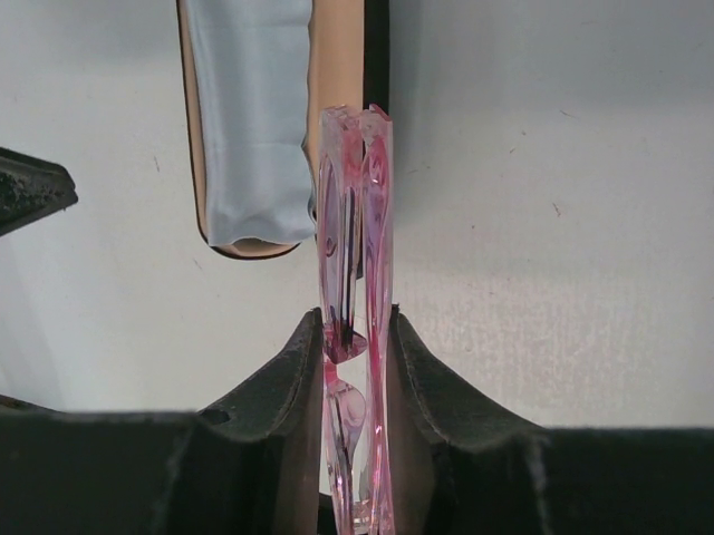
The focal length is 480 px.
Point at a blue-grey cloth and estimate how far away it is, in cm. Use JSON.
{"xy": [248, 32], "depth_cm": 23.9}
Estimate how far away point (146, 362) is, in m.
0.39
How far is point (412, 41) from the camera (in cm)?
22.1
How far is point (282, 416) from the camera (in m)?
0.07
